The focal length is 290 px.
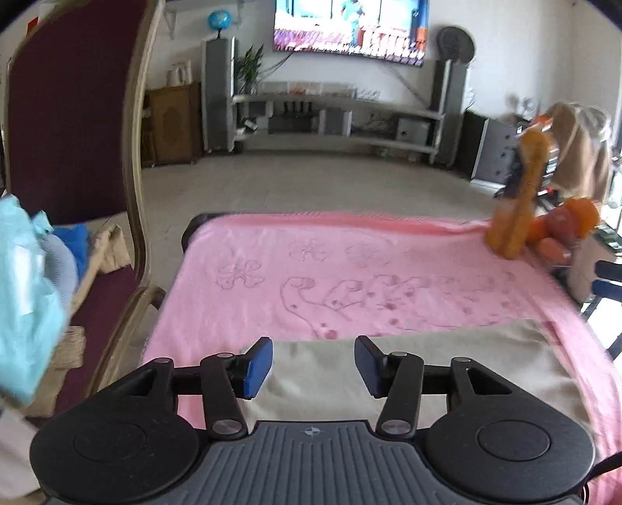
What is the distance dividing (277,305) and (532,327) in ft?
1.190

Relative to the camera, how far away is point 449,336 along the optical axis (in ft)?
1.037

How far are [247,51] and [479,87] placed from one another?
1889 mm

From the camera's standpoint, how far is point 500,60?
1563mm

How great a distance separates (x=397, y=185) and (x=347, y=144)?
646mm

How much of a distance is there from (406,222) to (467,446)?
0.497 meters

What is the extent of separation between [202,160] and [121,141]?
6.189 feet

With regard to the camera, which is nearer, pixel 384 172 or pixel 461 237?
pixel 461 237

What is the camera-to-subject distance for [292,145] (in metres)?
2.084

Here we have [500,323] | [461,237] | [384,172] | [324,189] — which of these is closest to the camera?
[500,323]

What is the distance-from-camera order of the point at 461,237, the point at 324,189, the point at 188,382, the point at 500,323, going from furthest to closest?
the point at 324,189 > the point at 461,237 > the point at 500,323 > the point at 188,382

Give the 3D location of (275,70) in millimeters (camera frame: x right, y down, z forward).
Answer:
(-292, -1529, 1767)

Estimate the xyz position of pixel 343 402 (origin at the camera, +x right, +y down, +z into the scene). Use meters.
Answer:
(0.026, 0.117, 0.243)

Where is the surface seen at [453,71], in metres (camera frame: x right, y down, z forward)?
(1.054, -1.533, 1.595)

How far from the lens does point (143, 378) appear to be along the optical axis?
7.5 centimetres

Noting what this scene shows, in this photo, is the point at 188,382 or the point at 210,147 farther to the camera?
the point at 210,147

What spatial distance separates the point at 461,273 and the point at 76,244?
542mm

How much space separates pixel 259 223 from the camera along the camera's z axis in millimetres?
491

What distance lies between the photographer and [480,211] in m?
1.569

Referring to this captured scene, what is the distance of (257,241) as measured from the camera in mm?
453

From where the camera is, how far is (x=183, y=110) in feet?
5.356

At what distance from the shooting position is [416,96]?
74.21 inches

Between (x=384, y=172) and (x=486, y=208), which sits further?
(x=384, y=172)
